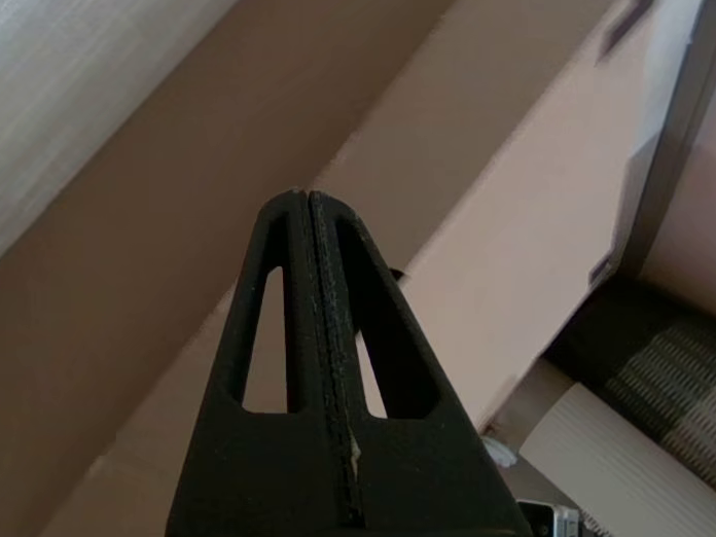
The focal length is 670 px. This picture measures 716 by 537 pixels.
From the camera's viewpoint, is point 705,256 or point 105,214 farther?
point 705,256

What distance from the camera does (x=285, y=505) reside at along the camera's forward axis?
71 millimetres

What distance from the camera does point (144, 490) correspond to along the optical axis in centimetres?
20.7

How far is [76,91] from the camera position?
0.24 m

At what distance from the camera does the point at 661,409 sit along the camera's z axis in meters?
1.10

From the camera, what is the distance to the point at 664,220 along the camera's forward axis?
109.2cm

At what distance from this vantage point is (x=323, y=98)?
0.25m

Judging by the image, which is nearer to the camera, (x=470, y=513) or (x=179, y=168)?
(x=470, y=513)

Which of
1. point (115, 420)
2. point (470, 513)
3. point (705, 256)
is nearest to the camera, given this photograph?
point (470, 513)

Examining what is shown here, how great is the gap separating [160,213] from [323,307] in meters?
0.18

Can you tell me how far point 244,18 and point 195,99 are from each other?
4.2 cm

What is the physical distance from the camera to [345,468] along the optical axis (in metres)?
0.08

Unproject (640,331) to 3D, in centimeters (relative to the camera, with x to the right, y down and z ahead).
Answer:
(44.6, 10.0, 116.9)

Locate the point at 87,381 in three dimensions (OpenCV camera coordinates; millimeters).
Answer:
(-101, 42, 239)

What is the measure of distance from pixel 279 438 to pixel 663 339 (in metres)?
1.18

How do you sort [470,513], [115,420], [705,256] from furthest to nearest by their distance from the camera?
1. [705,256]
2. [115,420]
3. [470,513]

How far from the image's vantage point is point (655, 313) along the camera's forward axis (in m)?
1.19

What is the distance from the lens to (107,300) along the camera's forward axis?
249 mm

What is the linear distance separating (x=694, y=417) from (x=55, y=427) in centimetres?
104.9

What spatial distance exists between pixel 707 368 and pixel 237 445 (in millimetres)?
1162

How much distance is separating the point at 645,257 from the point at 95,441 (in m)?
1.12

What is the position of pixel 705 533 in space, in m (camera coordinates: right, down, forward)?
(0.457, 0.354, 0.994)

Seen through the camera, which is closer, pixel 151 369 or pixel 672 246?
pixel 151 369
